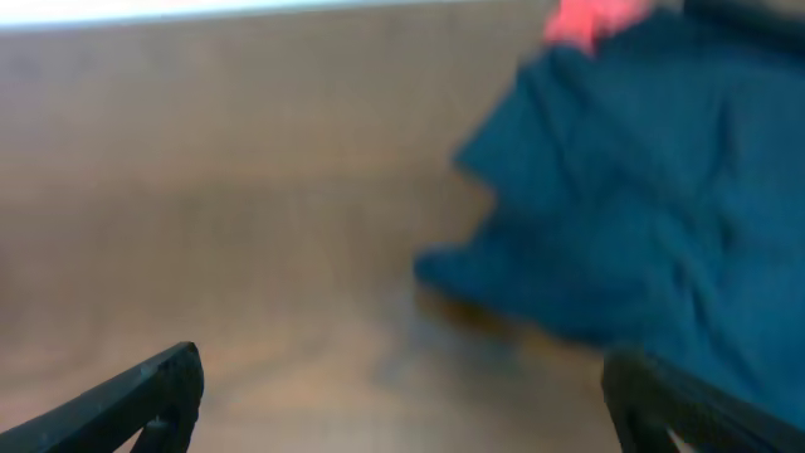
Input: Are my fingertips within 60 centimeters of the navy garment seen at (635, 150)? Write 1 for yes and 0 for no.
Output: 1
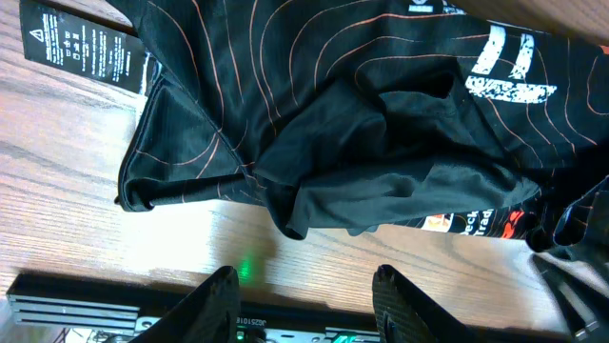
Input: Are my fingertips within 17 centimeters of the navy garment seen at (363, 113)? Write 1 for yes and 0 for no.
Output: 1
